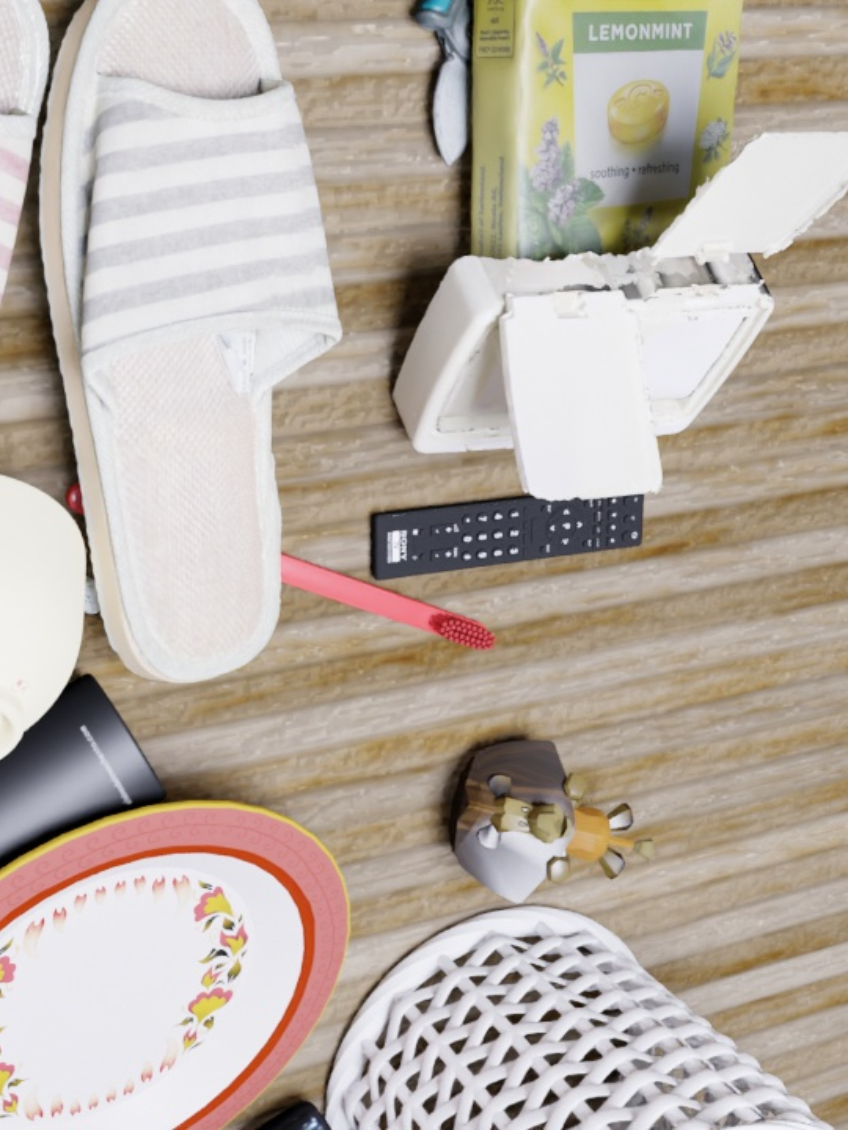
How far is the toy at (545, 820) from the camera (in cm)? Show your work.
Opposite edges: (452, 841), (651, 841)
Actual size ≈ 9.4 cm
Size in the image = 651 - 452 = 199 px
Focal length ≈ 1440 px
Depth = focal length · actual size / size in the image = 1440 · 9.4 / 199 = 68.0 cm
